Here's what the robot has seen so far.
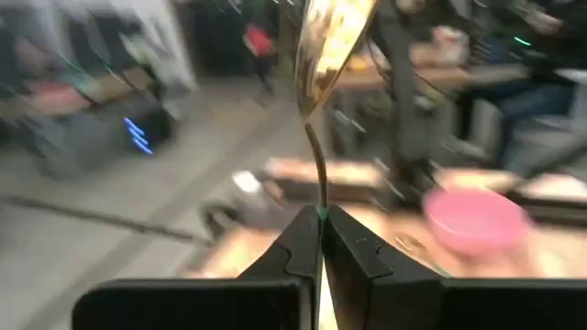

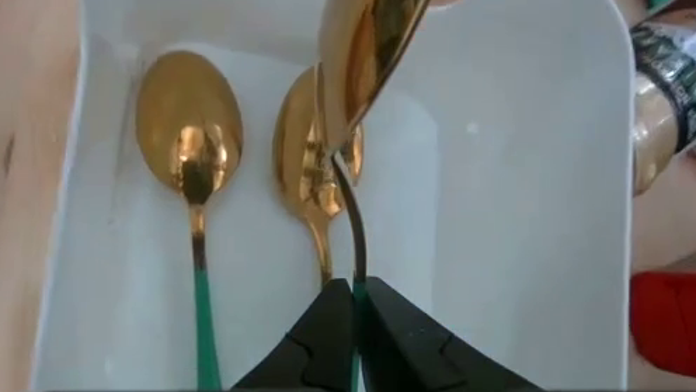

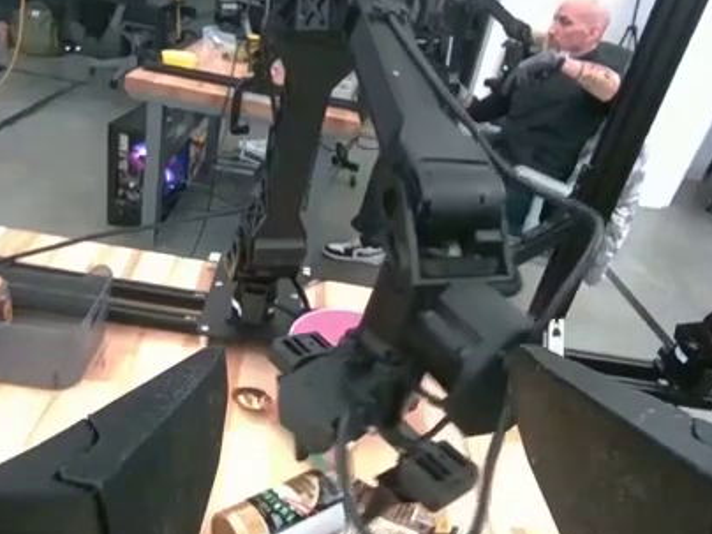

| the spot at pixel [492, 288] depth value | 0.35 m |
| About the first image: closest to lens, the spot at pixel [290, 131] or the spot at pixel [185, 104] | The spot at pixel [290, 131] |
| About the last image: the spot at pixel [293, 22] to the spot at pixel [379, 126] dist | 0.17 m |
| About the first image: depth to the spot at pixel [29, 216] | 2.71 m |
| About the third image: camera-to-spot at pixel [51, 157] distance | 3.29 m |
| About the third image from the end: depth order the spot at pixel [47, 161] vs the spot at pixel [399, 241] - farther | The spot at pixel [47, 161] |
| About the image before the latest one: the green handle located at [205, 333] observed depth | 0.14 m |
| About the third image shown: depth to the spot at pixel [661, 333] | 2.68 m |
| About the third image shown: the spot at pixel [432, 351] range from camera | 0.33 m |
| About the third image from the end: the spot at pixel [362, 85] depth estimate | 1.87 m |
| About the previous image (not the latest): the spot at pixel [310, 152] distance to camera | 0.15 m |
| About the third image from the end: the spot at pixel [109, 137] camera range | 3.77 m |
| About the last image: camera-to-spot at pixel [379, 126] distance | 0.38 m |
